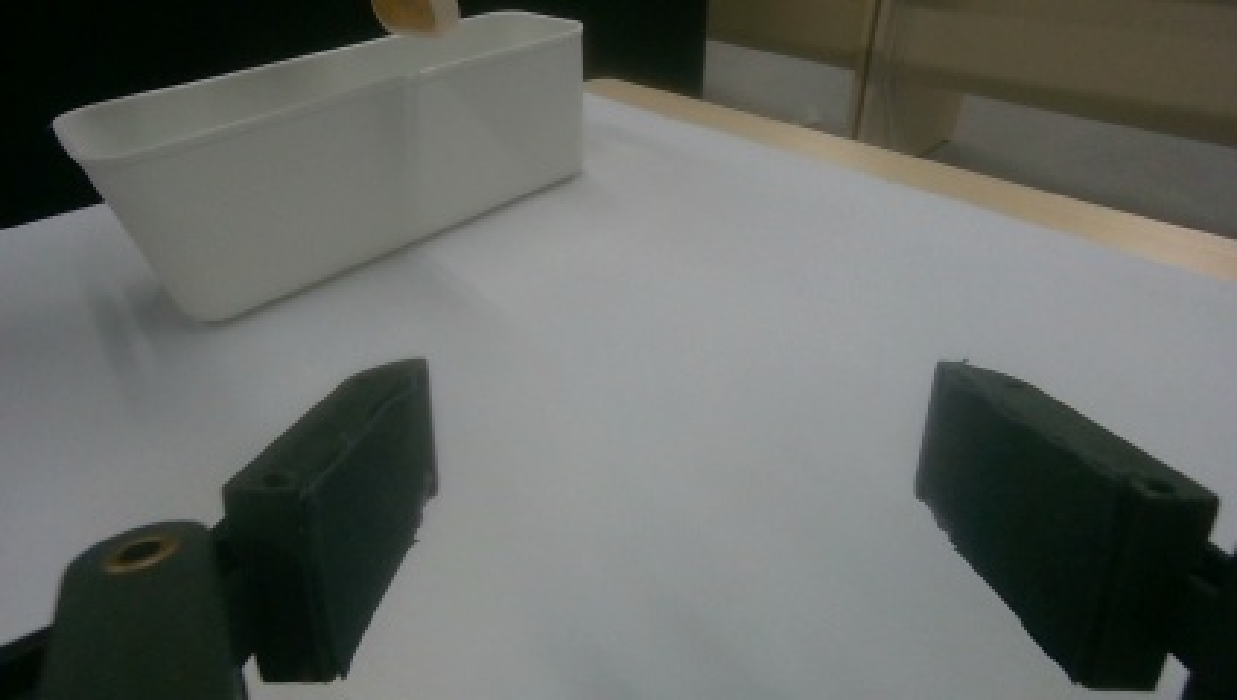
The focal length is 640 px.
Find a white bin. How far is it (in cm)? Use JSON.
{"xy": [272, 170], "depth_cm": 30.7}
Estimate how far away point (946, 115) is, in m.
2.105
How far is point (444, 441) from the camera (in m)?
0.257
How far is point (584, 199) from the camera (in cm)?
41.7
